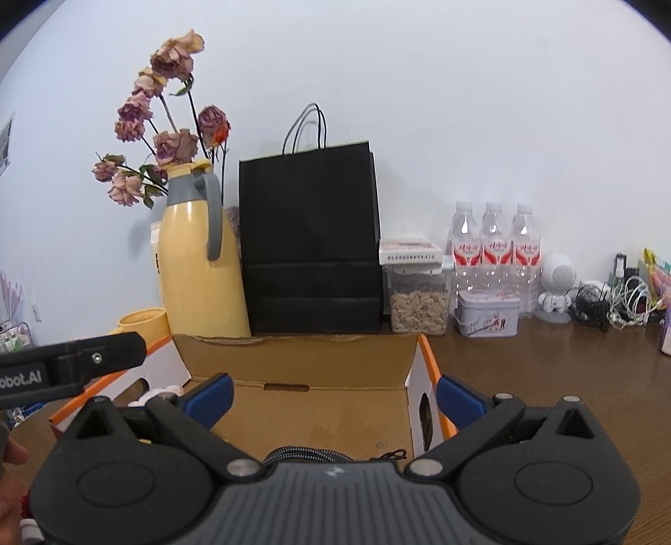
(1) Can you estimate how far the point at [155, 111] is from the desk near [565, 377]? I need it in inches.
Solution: It's about 40.9 in.
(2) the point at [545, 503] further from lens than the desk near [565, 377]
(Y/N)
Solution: N.
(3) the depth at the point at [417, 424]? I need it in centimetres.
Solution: The camera is 26.5 cm from the point at [417, 424].
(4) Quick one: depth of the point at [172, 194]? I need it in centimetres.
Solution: The point at [172, 194] sits about 42.5 cm away.
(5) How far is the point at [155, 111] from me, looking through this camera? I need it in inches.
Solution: It's roughly 24.1 in from the lens.
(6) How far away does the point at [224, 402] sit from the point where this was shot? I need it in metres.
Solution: 0.117 m, roughly.
